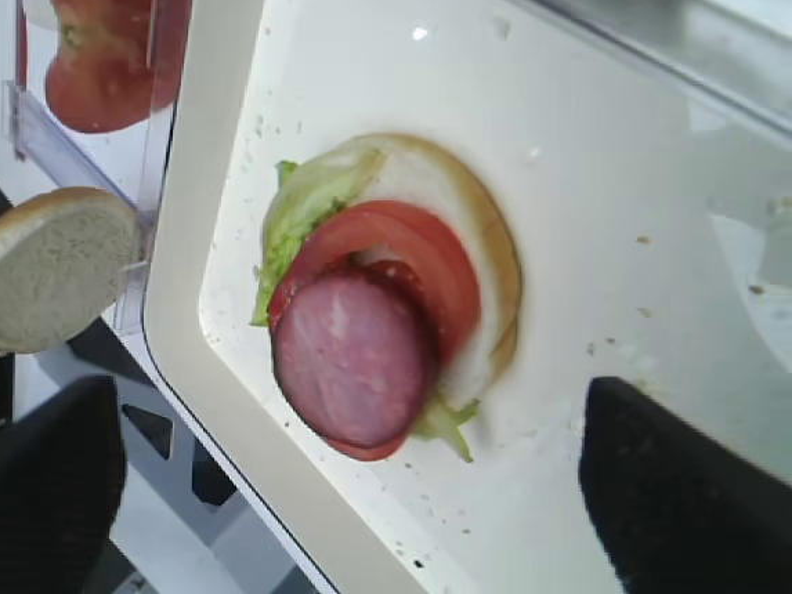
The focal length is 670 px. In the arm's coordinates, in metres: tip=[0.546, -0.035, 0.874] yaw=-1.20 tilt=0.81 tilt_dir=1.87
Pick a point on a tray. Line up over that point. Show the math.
Tray: pixel (636, 194)
Going straight down, the gripper lands at: (604, 291)
Error right in the picture: about 0.004 m
Error up in the picture: about 0.027 m
Picture right, in the arm's axes = (cos(yaw), sin(yaw)) = (cos(-1.20), sin(-1.20)) = (0.362, -0.932)
Picture up, in the arm's axes = (-sin(yaw), cos(yaw)) = (0.932, 0.362)
Move = error right * picture right + error up * picture up = 0.004 * (0.362, -0.932) + 0.027 * (0.932, 0.362) = (0.027, 0.006) m
Goal = tip + move = (0.546, -0.035) + (0.027, 0.006) = (0.573, -0.029) m
Distance to move = sqrt(0.027^2 + 0.006^2) = 0.028 m
Already lined up (within 0.02 m)? 0.028 >= 0.02, so no
